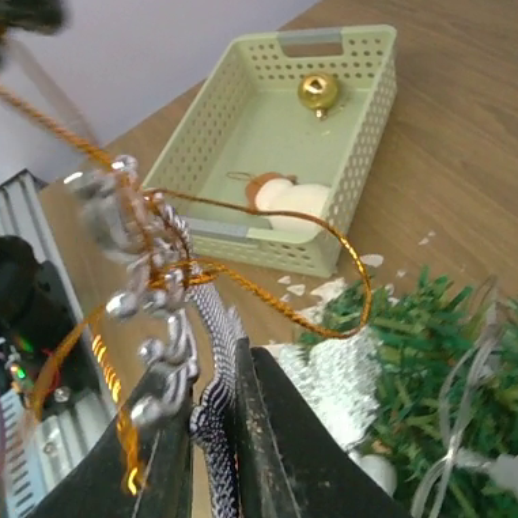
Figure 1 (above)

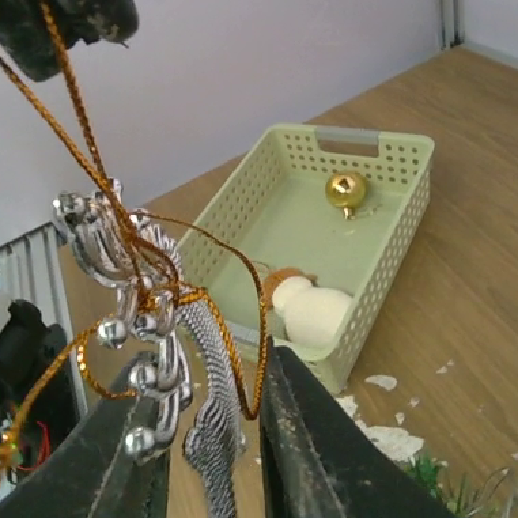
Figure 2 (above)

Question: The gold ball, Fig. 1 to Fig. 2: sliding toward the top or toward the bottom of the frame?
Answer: toward the bottom

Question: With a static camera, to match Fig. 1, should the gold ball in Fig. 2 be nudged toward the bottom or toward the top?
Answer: toward the top

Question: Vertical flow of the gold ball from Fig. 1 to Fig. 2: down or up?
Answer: down

